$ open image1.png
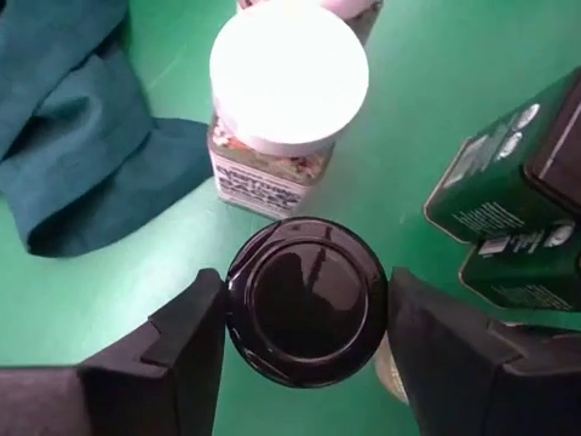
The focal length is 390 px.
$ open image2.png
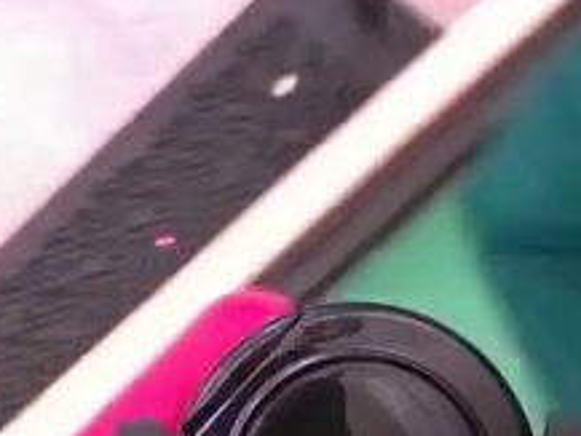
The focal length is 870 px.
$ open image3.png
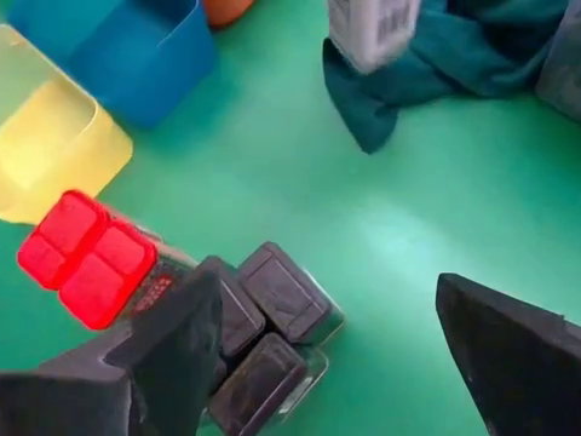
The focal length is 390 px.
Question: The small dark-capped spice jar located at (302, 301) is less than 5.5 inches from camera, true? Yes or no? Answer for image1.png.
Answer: Yes.

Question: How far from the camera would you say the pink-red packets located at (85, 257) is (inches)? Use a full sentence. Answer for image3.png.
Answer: The z-distance from the camera to the pink-red packets located at (85, 257) is 10.4 inches.

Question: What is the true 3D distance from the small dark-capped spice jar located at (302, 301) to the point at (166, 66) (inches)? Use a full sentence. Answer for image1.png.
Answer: The estimated distance from the point at (166, 66) to the small dark-capped spice jar located at (302, 301) is 7.0 inches.

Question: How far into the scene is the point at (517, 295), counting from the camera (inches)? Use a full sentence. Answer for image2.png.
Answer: The camera sees the point at (517, 295) at a depth of 12.6 inches.

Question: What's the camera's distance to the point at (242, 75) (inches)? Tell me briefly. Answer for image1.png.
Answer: The depth of the point at (242, 75) is 4.3 inches.

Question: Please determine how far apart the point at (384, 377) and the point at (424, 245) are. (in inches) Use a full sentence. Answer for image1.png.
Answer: A string stretched from the point at (384, 377) to the point at (424, 245) would measure 2.9 inches.

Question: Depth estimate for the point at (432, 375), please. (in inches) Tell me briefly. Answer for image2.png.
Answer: The depth of the point at (432, 375) is 3.9 inches.

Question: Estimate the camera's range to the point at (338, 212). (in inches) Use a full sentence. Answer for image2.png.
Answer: From where the picture was taken, the point at (338, 212) is about 13.4 inches away.

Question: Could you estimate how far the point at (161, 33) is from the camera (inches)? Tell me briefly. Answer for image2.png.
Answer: The depth at the point at (161, 33) is 49.7 inches.

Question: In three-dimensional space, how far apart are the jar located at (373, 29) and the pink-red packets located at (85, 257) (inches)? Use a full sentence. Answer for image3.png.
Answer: Between the jar located at (373, 29) and the pink-red packets located at (85, 257), the distance is 9.2 inches.

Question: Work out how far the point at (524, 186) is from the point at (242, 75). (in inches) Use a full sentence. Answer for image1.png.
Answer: The actual distance between the point at (524, 186) and the point at (242, 75) is close to 4.3 inches.

